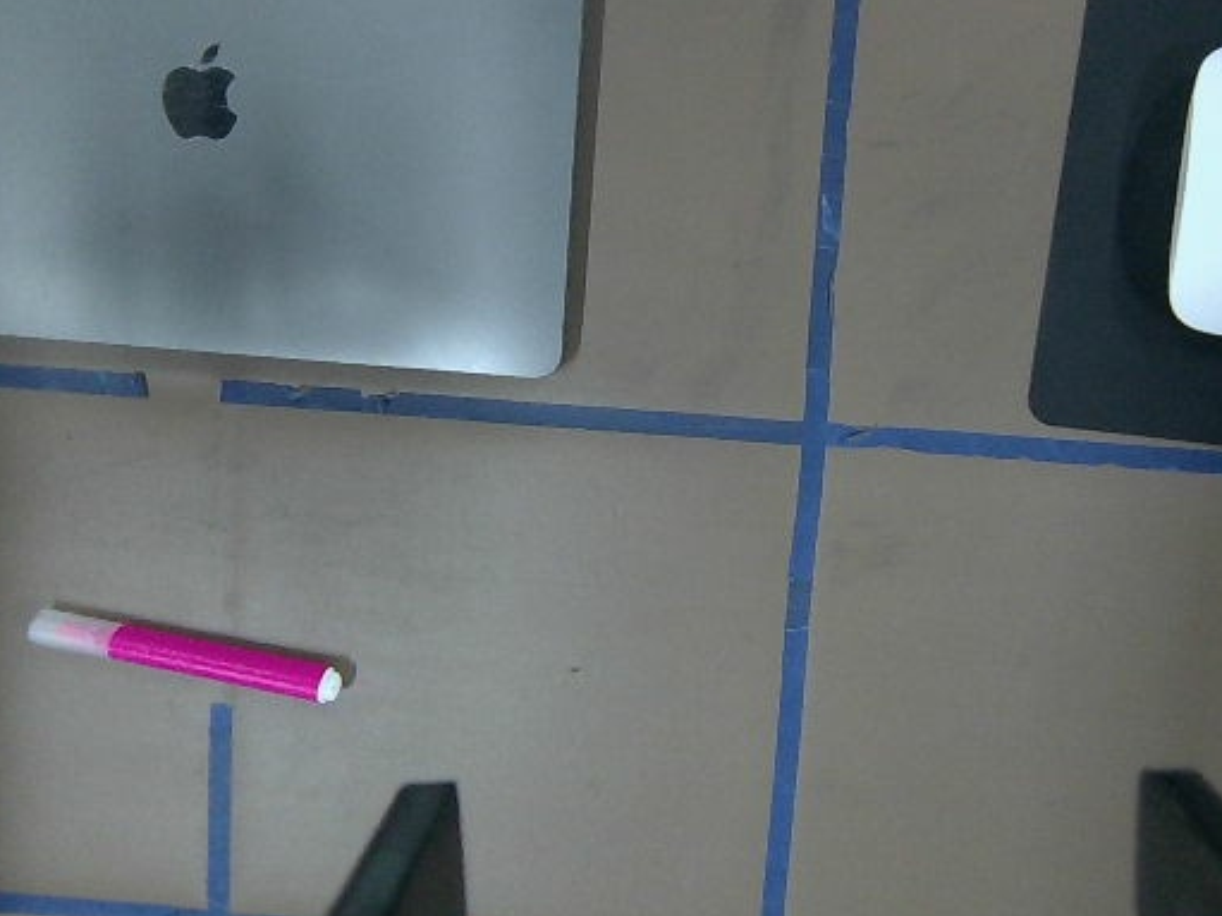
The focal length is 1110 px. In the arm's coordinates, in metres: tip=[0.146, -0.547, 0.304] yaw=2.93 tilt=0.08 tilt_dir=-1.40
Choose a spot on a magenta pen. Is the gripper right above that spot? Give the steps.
Magenta pen: at (230, 663)
Where the gripper would land: (763, 510)
Error right in the picture ≈ -0.227 m
Error up in the picture ≈ -0.061 m
Picture right, in the arm's axes = (cos(yaw), sin(yaw)) = (cos(2.93), sin(2.93)) = (-0.978, 0.210)
Picture up, in the arm's axes = (-sin(yaw), cos(yaw)) = (-0.210, -0.978)
Move = error right × picture right + error up × picture up = -0.227 × (-0.978, 0.210) + (-0.061) × (-0.210, -0.978) = (0.235, 0.012) m
Goal = tip + move = (0.146, -0.547) + (0.235, 0.012) = (0.381, -0.535) m
Length of the move = √(0.235² + 0.012²) = 0.235 m
Lined up (within 0.02 m)? 0.235 ≥ 0.02, so no
